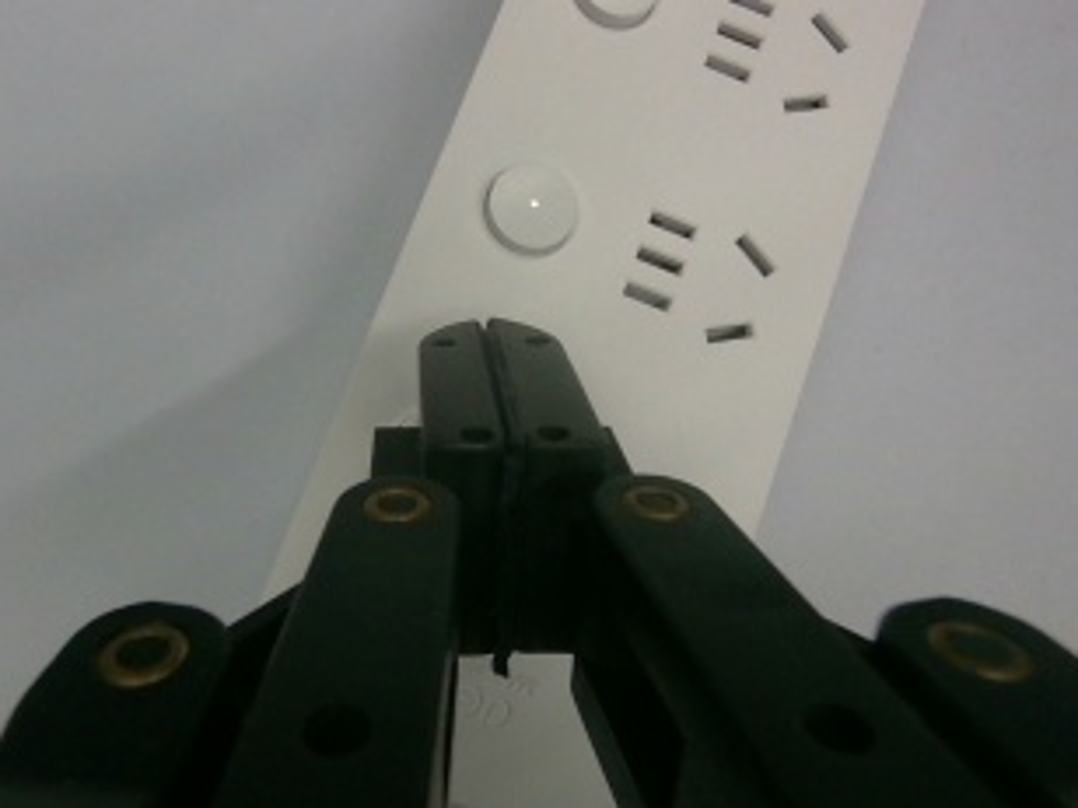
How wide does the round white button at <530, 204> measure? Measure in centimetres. 1.5cm wide.
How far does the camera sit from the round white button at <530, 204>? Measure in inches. It's roughly 4.8in from the lens.
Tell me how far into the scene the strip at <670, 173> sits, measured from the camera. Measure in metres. Close to 0.124m.
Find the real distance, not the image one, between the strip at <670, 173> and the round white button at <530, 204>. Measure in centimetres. It's about 2.4cm.
